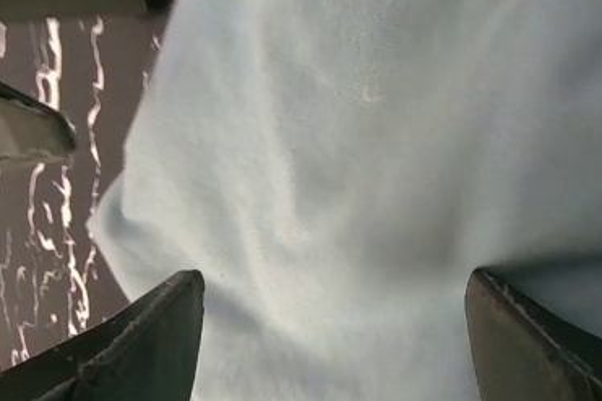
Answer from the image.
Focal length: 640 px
How far left/right must the TCP travel to sit in line with the cloth near (526, 38)?
Right by 0.036m.
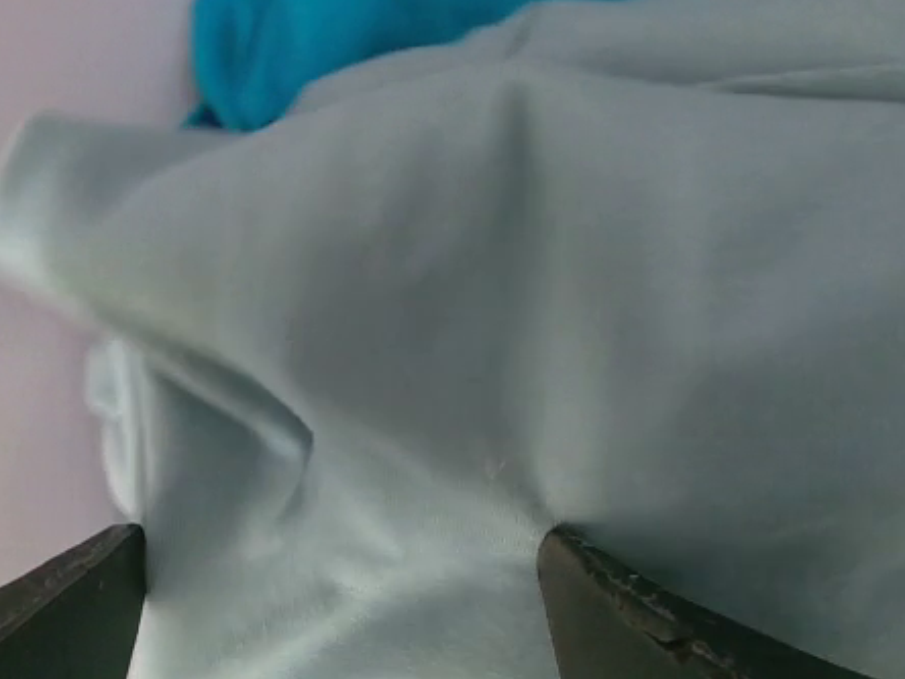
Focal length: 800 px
How far left/right must the TCP travel to sit in line with the grey cloth near (639, 274)?
Right by 0.043m.
